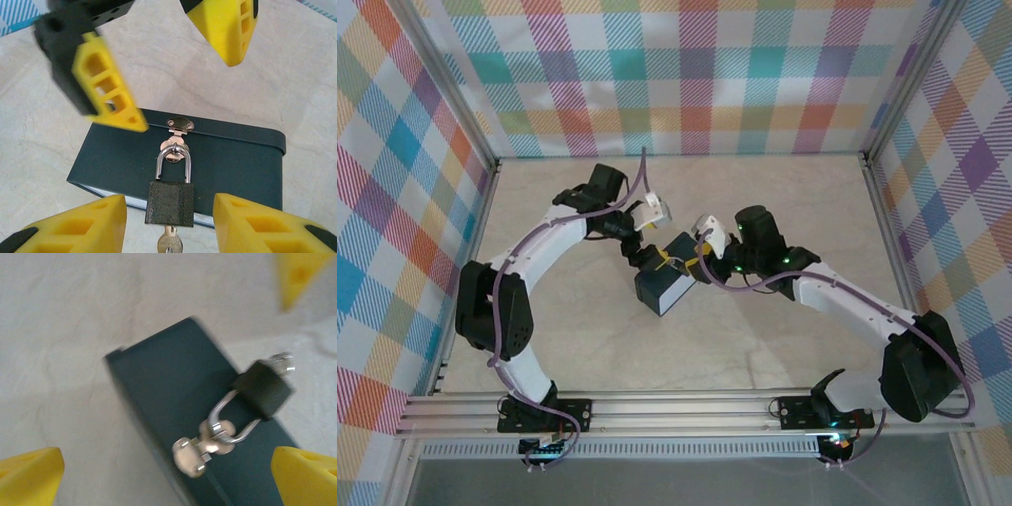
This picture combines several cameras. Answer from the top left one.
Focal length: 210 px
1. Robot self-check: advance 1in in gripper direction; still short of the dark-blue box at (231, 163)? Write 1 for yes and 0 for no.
1
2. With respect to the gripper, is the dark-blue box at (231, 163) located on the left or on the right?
The dark-blue box at (231, 163)? right.
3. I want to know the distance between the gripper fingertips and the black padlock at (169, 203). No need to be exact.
Looks like 2in.
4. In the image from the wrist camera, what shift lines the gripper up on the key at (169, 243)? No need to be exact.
Just 0in to the right and 2in down.
